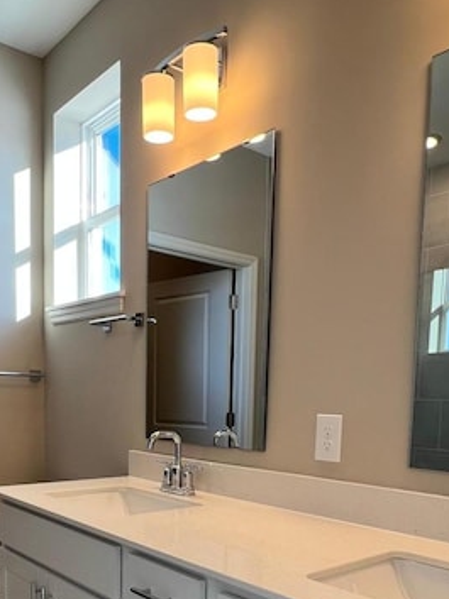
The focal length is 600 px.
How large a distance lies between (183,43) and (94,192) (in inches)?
34.2

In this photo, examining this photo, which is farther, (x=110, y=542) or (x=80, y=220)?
(x=80, y=220)

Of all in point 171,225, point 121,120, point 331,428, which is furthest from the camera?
point 121,120

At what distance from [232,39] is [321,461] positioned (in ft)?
4.13

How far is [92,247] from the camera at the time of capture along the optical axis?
2754 mm

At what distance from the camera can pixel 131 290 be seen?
230cm

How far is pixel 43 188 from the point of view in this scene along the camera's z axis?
9.76 ft

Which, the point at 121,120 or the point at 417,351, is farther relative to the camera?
the point at 121,120

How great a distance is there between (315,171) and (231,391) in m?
0.62

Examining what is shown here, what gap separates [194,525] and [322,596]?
554mm

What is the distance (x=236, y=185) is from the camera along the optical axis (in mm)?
1926

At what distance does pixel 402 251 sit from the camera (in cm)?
148

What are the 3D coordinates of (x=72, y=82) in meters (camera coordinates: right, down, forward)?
(-0.65, -0.85, 2.83)

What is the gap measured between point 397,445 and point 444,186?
56 cm

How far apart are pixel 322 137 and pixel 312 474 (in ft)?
2.79

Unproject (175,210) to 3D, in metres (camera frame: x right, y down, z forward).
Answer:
(-0.17, -0.26, 2.14)

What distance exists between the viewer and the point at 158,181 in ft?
7.34

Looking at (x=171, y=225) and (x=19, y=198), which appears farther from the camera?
(x=19, y=198)

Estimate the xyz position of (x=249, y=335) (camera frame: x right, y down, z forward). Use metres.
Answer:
(0.07, 0.12, 1.79)

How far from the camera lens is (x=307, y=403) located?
159 centimetres

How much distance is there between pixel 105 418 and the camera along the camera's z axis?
235 cm

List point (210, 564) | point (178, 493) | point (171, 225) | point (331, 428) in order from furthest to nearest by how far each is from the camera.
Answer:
point (171, 225)
point (178, 493)
point (331, 428)
point (210, 564)

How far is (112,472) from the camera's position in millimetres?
2263
